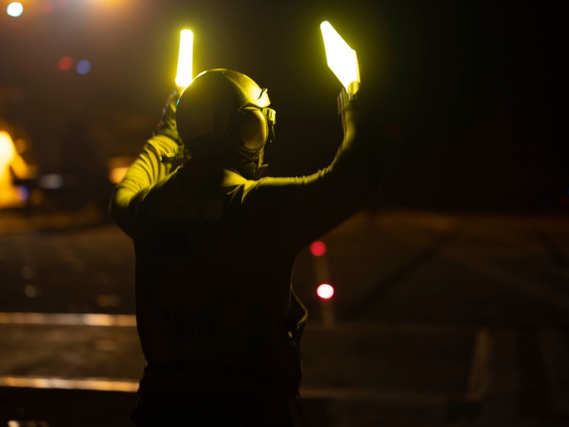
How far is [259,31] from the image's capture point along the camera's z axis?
54.8ft

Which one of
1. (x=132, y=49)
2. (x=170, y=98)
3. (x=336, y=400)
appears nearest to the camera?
(x=170, y=98)

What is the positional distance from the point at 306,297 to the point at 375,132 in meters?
7.61

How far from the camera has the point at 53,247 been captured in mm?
14526

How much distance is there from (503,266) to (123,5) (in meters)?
10.0

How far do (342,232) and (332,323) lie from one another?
9.32 m

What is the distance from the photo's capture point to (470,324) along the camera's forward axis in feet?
25.5

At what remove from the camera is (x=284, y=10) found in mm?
17410

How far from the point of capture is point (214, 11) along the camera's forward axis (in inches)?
721

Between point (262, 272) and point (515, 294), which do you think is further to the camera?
point (515, 294)

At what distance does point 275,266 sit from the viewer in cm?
190

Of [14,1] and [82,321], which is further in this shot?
[14,1]

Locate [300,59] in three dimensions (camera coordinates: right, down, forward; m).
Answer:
(0.16, -1.48, 6.86)

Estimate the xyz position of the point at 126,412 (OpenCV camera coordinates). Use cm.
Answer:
(-111, 139, 506)

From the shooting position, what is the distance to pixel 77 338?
7227 millimetres

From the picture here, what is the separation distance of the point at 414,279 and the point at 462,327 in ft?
9.61

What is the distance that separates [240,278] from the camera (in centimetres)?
191

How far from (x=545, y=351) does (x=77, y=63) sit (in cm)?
1894

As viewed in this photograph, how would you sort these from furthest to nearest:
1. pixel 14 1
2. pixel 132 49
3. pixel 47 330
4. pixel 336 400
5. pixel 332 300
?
pixel 132 49, pixel 14 1, pixel 332 300, pixel 47 330, pixel 336 400

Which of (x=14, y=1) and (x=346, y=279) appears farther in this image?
(x=14, y=1)

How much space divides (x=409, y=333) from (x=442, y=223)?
12.3 m

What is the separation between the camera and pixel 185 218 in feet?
6.41

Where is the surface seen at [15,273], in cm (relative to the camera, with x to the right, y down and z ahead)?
(-423, 94, 1130)
